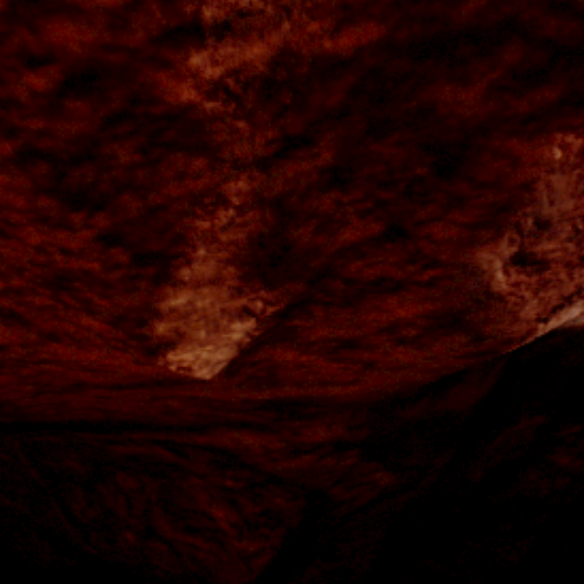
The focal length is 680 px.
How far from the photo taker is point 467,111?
2.48 metres

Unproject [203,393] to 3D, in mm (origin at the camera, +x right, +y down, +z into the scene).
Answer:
(-507, 557, 3936)

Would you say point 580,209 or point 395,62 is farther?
point 580,209

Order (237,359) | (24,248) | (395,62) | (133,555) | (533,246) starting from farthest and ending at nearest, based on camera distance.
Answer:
(133,555), (237,359), (533,246), (24,248), (395,62)

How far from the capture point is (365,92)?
233cm

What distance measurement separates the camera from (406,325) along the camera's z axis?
3.42m

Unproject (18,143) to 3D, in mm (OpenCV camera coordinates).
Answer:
(-903, -496, 2189)

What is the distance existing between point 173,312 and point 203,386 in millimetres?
1027

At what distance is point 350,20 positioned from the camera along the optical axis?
2123mm

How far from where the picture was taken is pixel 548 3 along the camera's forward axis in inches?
87.0

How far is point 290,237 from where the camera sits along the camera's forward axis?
2.75m

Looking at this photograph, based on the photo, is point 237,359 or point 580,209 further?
point 237,359

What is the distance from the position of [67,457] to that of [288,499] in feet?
5.96

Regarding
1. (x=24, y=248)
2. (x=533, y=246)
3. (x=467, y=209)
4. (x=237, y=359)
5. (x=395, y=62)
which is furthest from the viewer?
(x=237, y=359)

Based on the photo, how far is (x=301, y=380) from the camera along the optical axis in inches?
151

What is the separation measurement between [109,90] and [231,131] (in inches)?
16.9

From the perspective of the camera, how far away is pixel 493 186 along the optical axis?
2737mm

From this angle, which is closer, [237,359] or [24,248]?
[24,248]

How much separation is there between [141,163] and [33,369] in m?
1.54

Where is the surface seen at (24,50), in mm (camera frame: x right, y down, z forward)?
(-783, -714, 1921)

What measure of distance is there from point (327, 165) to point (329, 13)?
59 cm

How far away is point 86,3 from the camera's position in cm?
181

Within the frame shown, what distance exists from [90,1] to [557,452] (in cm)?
585
